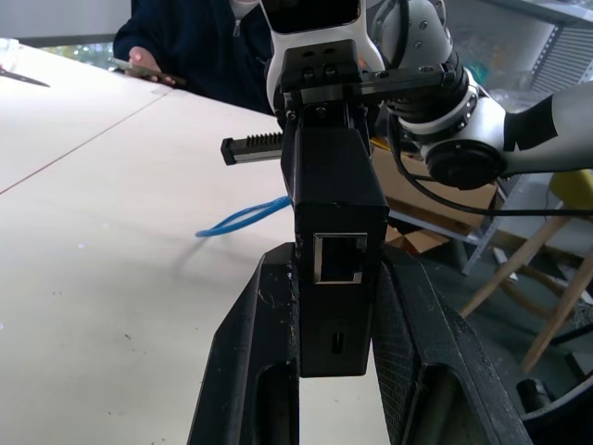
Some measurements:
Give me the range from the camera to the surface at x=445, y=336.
0.063 meters.
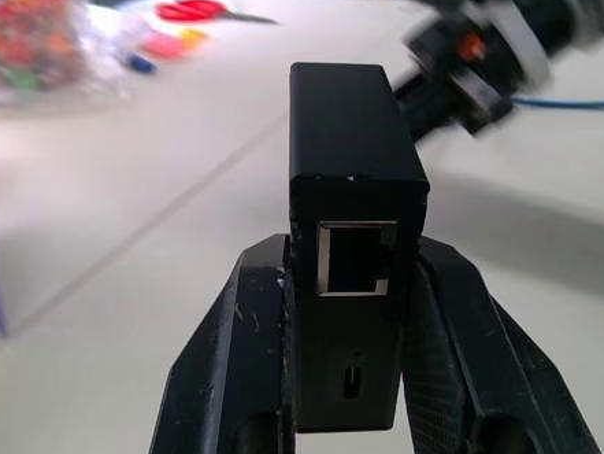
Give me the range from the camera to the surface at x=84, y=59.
0.464 meters.
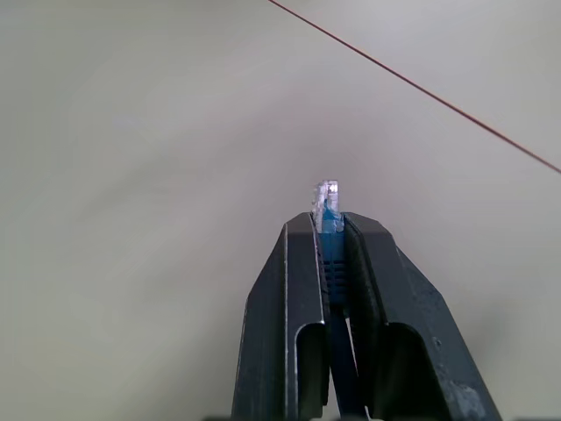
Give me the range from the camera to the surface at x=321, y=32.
0.195 meters.
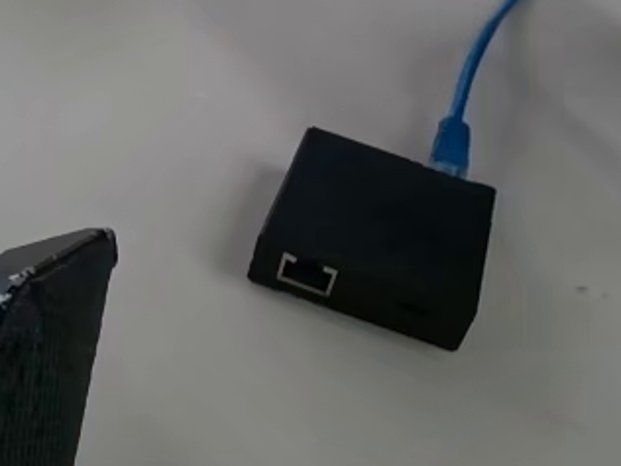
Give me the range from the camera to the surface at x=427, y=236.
0.192 meters.
